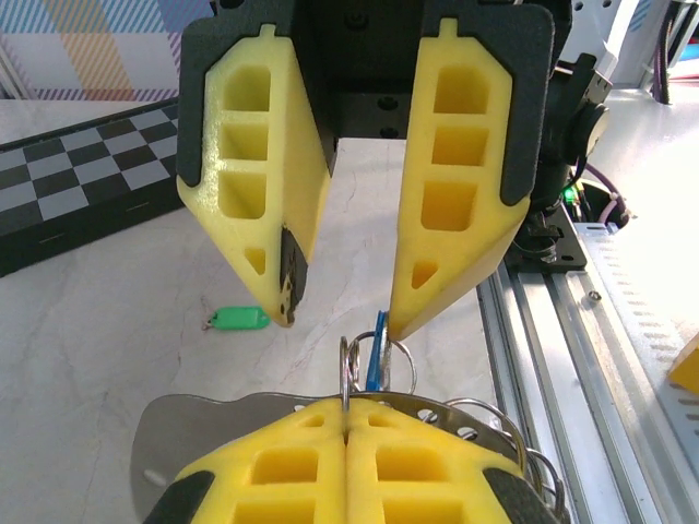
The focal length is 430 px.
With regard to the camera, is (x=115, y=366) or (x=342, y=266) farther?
(x=342, y=266)

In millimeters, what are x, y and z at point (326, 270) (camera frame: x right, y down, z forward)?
(-16, 6, 391)

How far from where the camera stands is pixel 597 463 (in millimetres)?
266

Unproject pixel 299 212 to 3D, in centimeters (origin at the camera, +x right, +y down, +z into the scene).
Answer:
(-1.1, -1.3, 10.6)

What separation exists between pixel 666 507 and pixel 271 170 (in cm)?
30.4

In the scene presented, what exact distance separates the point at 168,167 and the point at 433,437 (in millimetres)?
440

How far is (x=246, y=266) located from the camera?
9.4 cm

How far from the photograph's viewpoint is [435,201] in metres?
0.091

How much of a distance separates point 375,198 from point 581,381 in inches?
10.32

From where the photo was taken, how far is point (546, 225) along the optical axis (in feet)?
1.335

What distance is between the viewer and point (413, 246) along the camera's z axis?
0.288ft

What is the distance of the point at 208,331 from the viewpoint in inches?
13.59

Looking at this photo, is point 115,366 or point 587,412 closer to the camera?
point 587,412

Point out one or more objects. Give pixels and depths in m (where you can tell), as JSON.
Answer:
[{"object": "thin silver keyring", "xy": [346, 366]}, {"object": "green-headed key", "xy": [238, 319], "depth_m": 0.347}, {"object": "chequered board", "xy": [74, 205], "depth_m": 0.402}, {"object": "blue-headed key", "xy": [379, 347]}]

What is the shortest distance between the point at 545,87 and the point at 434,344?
0.880 ft

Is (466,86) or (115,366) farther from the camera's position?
(115,366)

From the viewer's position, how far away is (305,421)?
0.264ft

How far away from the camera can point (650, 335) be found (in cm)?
33.3
